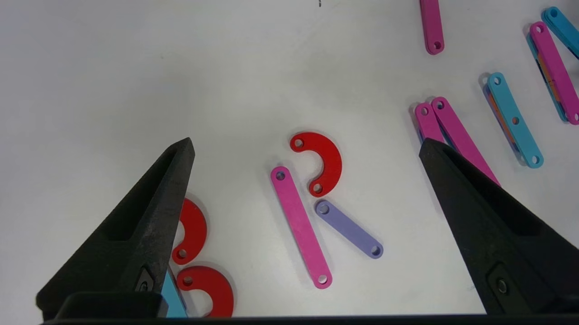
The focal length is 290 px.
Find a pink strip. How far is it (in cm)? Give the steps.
Location: (286, 191)
Edge pixels: (276, 167), (325, 287)
Apparent span = sqrt((325 - 276)^2 + (287 - 167)^2) = 130 px
Actual span: about 13.1 cm
Depth = focal length * actual span / apparent span = 290 * 13.1 / 130 = 29.2 cm
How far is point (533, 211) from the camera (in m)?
0.338
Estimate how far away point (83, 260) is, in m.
0.069
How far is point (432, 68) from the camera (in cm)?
33.0
